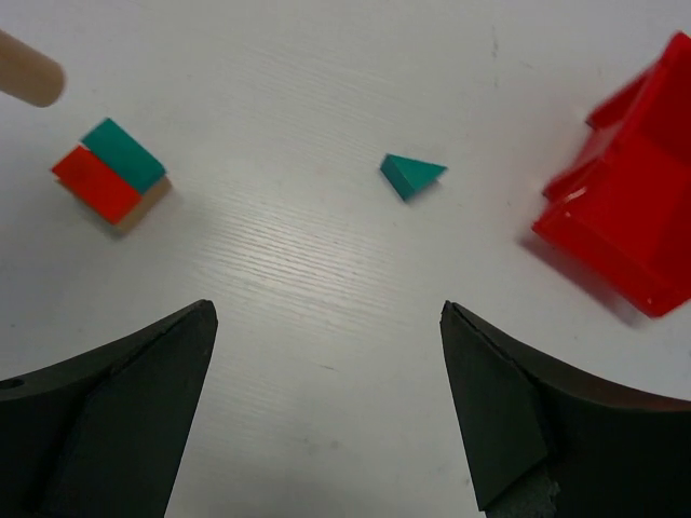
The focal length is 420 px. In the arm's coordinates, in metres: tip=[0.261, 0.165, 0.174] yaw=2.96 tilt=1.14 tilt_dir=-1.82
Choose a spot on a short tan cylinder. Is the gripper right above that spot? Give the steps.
Short tan cylinder: at (32, 78)
Going straight down, the gripper lands at: (307, 343)
Error right in the picture: about -0.133 m
Error up in the picture: about 0.108 m
Picture right, in the arm's axes = (cos(yaw), sin(yaw)) = (cos(2.96), sin(2.96)) = (-0.984, 0.181)
Picture up, in the arm's axes = (-sin(yaw), cos(yaw)) = (-0.181, -0.984)
Move = error right * picture right + error up * picture up = -0.133 * (-0.984, 0.181) + 0.108 * (-0.181, -0.984) = (0.111, -0.130) m
Goal = tip + move = (0.261, 0.165) + (0.111, -0.130) = (0.372, 0.035) m
Distance to move = sqrt(0.111^2 + (-0.130)^2) = 0.171 m
Lined up (within 0.02 m)? 0.171 >= 0.02, so no
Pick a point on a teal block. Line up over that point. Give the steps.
Teal block: at (106, 140)
Going straight down, the gripper lands at: (307, 343)
Error right in the picture: about -0.138 m
Error up in the picture: about 0.126 m
Picture right, in the arm's axes = (cos(yaw), sin(yaw)) = (cos(2.96), sin(2.96)) = (-0.984, 0.181)
Picture up, in the arm's axes = (-sin(yaw), cos(yaw)) = (-0.181, -0.984)
Move = error right * picture right + error up * picture up = -0.138 * (-0.984, 0.181) + 0.126 * (-0.181, -0.984) = (0.113, -0.149) m
Goal = tip + move = (0.261, 0.165) + (0.113, -0.149) = (0.374, 0.016) m
Distance to move = sqrt(0.113^2 + (-0.149)^2) = 0.187 m
Lined up before moving (within 0.02 m)? 0.187 >= 0.02, so no
